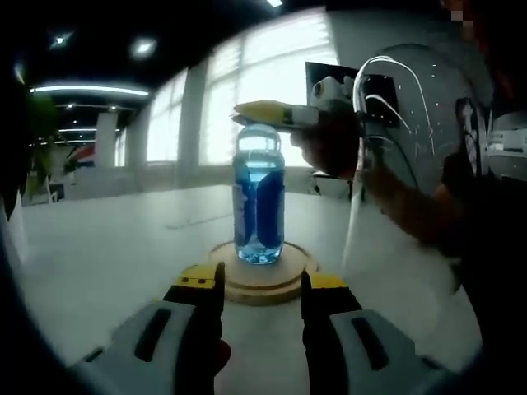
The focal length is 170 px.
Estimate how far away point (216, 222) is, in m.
0.444
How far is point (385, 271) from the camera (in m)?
0.199
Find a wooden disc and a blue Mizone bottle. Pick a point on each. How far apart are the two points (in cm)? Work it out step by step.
Wooden disc: pixel (273, 283), depth ≈ 18.3 cm
Blue Mizone bottle: pixel (258, 164), depth ≈ 20.3 cm
Difference across the image ≈ 14.0 cm
Depth difference = 20.3 - 18.3 = 2.0 cm
Straight-line distance = √(difference across the image² + depth difference²) = √(14.0² + 2.0²) = 14.1 cm
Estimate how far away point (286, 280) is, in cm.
19.0
